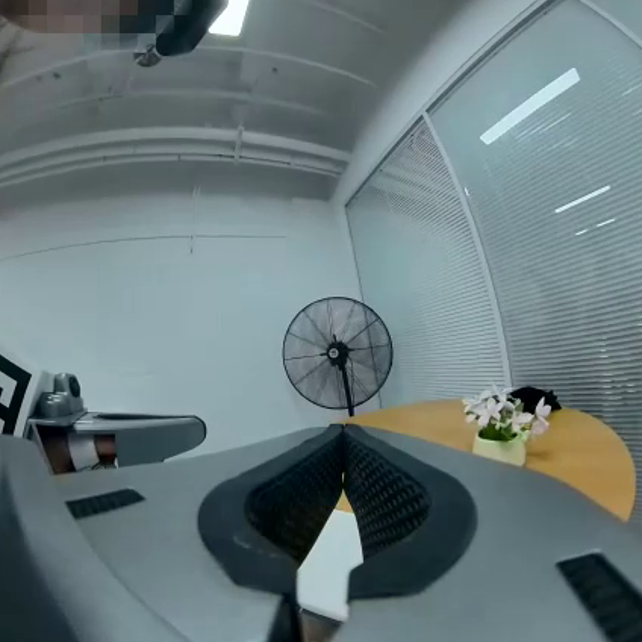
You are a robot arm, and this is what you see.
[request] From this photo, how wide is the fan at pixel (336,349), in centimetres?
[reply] 78.9 cm.
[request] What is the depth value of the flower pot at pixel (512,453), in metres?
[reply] 0.374 m.
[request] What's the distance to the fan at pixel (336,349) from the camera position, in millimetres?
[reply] 1591 mm.
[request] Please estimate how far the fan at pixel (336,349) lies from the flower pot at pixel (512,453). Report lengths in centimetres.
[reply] 128.2 cm.
